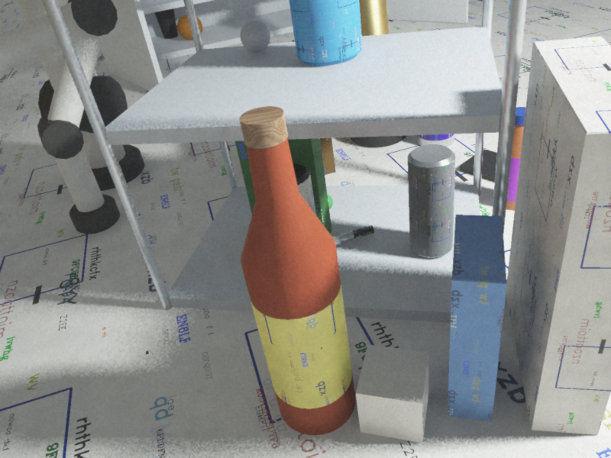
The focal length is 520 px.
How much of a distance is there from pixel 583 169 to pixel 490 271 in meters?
0.106

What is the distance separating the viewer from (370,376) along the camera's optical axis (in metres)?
0.458

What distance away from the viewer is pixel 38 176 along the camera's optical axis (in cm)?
104.4

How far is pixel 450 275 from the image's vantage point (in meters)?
0.613

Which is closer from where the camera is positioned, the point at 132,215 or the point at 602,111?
the point at 602,111

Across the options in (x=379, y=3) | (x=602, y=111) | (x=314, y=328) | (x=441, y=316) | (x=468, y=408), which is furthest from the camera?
(x=379, y=3)

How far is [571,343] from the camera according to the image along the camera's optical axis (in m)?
0.390

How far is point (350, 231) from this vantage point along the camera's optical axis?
2.258 ft

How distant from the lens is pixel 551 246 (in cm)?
38.1

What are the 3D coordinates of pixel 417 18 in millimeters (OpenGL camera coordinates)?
(348, 654, -1611)

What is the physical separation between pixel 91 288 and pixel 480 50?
57.9 centimetres

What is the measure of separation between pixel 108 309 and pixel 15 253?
257 millimetres

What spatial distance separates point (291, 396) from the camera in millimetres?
456

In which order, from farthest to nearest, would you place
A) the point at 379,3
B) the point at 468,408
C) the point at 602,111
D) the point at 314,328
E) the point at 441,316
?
the point at 379,3
the point at 441,316
the point at 468,408
the point at 314,328
the point at 602,111

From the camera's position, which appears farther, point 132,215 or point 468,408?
point 132,215

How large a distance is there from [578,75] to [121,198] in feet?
1.458

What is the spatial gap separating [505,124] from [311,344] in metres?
0.240

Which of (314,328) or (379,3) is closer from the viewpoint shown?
(314,328)

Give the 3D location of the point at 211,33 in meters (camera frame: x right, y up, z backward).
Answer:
(-0.323, 0.676, -1.788)

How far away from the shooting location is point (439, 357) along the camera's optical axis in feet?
1.758

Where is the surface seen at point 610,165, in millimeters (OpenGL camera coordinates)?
(179, 37, -305)

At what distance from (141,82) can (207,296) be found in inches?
38.25

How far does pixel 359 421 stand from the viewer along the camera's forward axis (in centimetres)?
46.9
